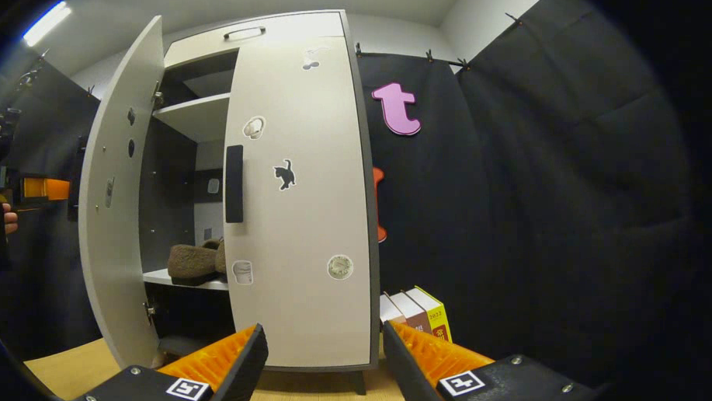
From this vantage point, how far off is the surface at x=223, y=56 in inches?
19.1
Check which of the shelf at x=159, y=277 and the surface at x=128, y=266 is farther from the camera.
shelf at x=159, y=277
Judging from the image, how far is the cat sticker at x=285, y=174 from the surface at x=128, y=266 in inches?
16.2
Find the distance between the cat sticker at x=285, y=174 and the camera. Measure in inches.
16.3
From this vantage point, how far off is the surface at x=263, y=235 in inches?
15.6
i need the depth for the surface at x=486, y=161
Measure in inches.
38.2
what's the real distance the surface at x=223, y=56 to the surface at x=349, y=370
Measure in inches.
35.2
